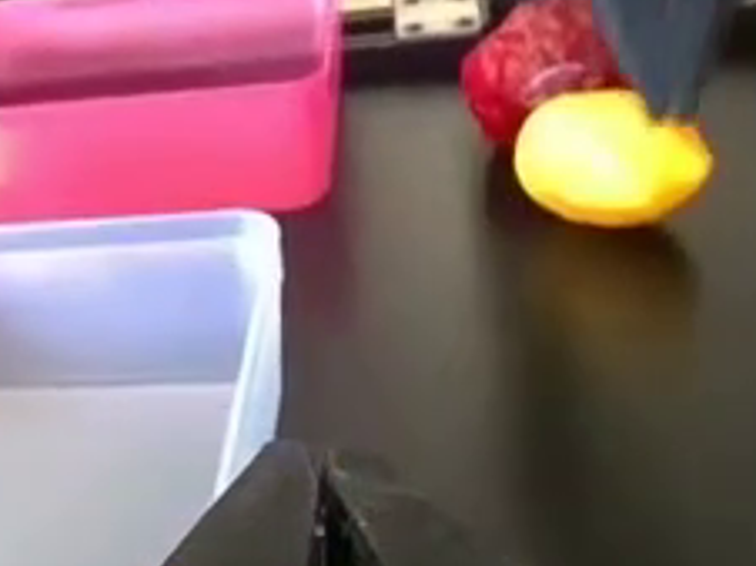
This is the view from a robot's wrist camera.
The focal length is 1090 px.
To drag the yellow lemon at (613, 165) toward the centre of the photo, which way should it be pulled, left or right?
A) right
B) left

B

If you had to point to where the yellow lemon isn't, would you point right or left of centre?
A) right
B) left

B

